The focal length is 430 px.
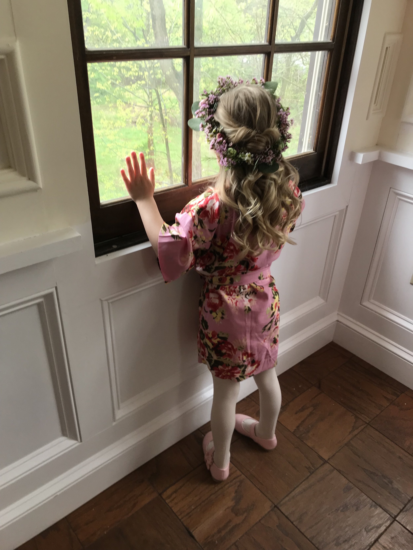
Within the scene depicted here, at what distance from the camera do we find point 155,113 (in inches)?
41.6

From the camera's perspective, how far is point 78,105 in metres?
0.86

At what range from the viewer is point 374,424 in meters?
1.59

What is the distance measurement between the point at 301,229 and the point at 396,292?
1.70ft

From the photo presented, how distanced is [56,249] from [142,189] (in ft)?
0.83

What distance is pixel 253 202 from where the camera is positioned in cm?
95

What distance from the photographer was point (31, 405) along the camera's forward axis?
3.54ft

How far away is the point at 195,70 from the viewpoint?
108cm

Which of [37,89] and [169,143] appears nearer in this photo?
[37,89]

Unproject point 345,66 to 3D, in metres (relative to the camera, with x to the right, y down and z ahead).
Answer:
(0.45, -0.67, 1.38)

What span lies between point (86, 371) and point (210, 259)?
444 millimetres

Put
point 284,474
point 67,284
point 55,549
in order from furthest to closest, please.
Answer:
point 284,474 → point 55,549 → point 67,284

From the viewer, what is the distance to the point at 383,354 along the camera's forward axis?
1.81m

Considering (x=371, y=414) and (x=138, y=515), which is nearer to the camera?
(x=138, y=515)

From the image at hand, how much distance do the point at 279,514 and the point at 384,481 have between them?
0.38 meters

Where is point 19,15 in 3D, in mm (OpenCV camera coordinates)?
(-318, -441, 728)

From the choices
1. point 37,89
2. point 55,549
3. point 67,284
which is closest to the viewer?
point 37,89

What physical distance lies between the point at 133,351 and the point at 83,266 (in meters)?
0.34

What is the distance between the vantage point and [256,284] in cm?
117

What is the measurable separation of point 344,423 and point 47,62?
1.48 m

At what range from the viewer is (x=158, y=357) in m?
1.32

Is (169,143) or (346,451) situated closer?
(169,143)

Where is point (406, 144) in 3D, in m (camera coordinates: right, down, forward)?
(0.70, -0.46, 1.51)
